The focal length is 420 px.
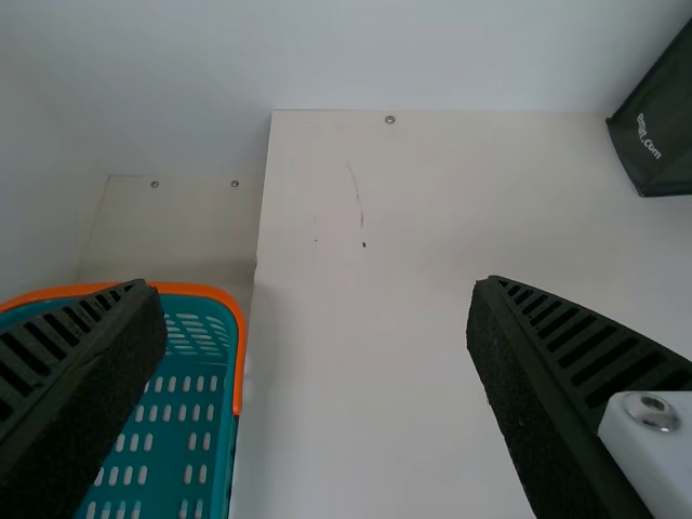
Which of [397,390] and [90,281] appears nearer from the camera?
[397,390]

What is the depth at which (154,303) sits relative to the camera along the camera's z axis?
10.8 cm

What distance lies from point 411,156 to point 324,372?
307mm

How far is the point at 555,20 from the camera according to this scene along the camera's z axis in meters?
0.49

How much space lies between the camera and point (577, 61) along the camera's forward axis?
0.54 metres

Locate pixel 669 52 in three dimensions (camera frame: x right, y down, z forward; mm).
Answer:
(393, -243, 507)

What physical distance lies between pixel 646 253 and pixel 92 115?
2.529ft

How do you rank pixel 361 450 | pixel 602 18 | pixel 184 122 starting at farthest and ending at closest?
pixel 184 122
pixel 602 18
pixel 361 450

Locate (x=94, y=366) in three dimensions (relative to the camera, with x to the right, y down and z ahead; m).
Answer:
(-0.049, 0.022, 0.081)

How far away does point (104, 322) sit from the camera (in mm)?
93

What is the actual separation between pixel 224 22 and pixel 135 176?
35.9 cm

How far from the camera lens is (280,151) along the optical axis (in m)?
0.57

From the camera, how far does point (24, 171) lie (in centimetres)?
55.1

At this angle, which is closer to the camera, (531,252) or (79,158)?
(531,252)

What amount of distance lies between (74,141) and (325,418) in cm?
57.1

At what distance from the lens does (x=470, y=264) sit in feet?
1.62

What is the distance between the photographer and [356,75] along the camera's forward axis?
558mm

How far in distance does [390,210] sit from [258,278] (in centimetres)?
18.2

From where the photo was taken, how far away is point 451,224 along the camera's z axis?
0.52 metres

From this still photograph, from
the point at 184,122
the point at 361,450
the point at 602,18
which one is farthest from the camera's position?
the point at 184,122

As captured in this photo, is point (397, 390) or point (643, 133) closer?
point (397, 390)

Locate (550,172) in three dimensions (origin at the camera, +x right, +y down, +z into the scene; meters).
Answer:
(0.272, -0.107, 0.557)

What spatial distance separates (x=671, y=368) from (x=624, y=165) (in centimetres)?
59.9
